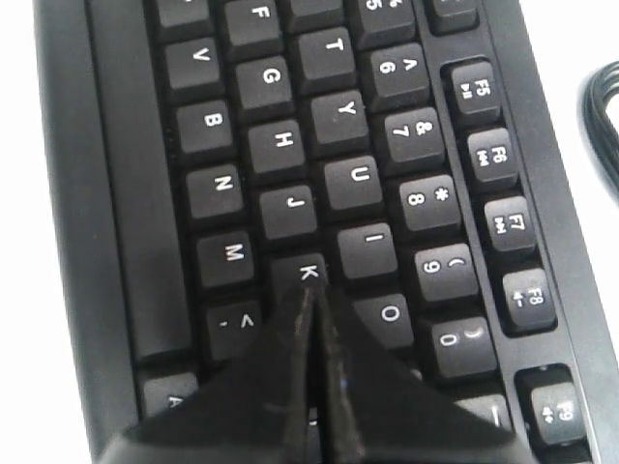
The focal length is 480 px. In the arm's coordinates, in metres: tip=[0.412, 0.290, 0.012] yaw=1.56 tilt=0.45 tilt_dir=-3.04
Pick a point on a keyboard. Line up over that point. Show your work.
Keyboard: at (248, 150)
Spot straight below the gripper: (315, 341)
Error right in the picture ~ -0.021 m
Error up in the picture ~ 0.051 m
Picture right, in the arm's axes = (cos(yaw), sin(yaw)) = (cos(1.56), sin(1.56)) = (0.011, 1.000)
Picture up, in the arm's axes = (-sin(yaw), cos(yaw)) = (-1.000, 0.011)
Move = error right * picture right + error up * picture up = -0.021 * (0.011, 1.000) + 0.051 * (-1.000, 0.011) = (-0.051, -0.020) m
Target = tip + move = (0.412, 0.290) + (-0.051, -0.020) = (0.361, 0.270) m
Length of the move = sqrt((-0.051)**2 + (-0.020)**2) = 0.055 m
Already lined up (within 0.02 m)? 0.055 >= 0.02, so no
